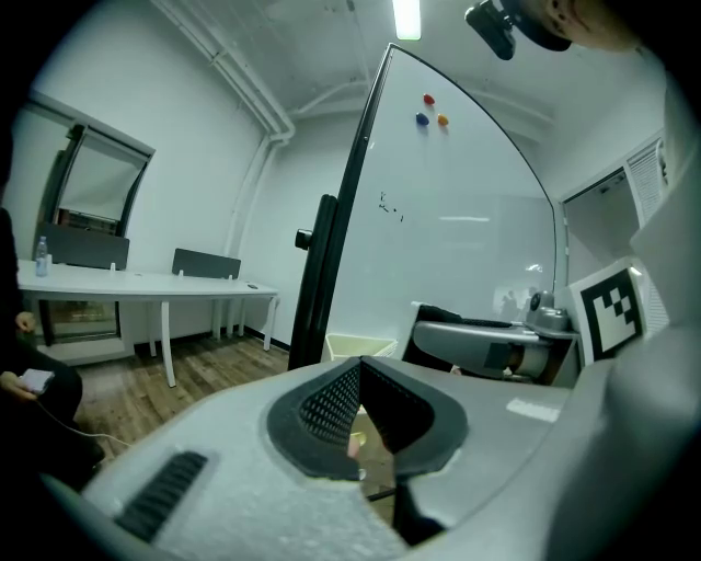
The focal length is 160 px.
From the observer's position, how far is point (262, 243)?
73.99 inches

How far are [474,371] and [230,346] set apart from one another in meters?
2.18

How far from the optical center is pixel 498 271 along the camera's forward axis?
317 millimetres

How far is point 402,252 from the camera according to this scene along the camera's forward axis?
0.751ft

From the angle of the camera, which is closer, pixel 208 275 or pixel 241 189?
pixel 208 275

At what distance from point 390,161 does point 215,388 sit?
1677 mm

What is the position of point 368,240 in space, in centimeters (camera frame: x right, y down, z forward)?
(1.9, -5.0, 21.3)

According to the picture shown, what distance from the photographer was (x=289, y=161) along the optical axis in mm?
1831

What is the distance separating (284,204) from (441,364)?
2186mm

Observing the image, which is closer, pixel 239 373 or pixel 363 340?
pixel 363 340

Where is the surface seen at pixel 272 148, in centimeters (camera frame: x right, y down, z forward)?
(-111.8, -177.9, 177.3)

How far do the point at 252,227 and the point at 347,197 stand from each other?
2.21m

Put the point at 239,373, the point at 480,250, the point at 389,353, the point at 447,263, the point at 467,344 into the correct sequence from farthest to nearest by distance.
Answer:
the point at 239,373 → the point at 480,250 → the point at 447,263 → the point at 389,353 → the point at 467,344

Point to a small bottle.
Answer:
(42, 254)

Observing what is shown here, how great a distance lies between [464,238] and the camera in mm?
270

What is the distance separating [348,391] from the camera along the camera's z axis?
8.7 cm

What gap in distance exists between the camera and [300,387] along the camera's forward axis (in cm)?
6.9

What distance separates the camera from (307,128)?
5.914 feet
